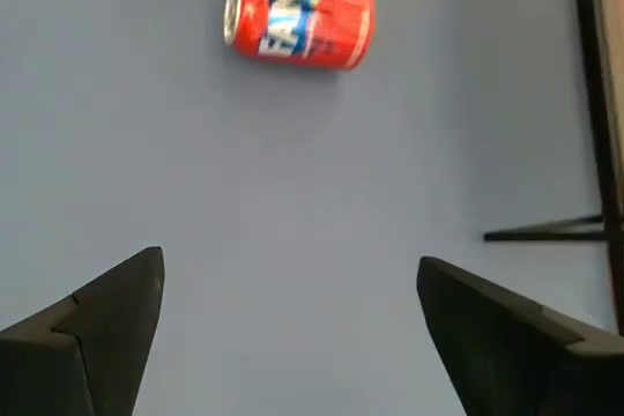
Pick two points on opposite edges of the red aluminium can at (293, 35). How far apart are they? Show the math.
Physical size ≈ 12.1 cm
Endpoints: (224, 35), (372, 35)
Size in the image = 372 − 224 = 148 px
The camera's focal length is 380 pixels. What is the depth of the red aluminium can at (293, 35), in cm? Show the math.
Distance = focal length × physical size / size in the image = 380 × 12.1 / 148 = 31.1 cm
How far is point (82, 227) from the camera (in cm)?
28.3
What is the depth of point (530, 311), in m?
0.074
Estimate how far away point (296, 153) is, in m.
0.343
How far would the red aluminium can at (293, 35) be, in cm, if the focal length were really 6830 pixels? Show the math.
Distance = focal length × physical size / size in the image = 6830 × 12.1 / 148 = 558.4 cm
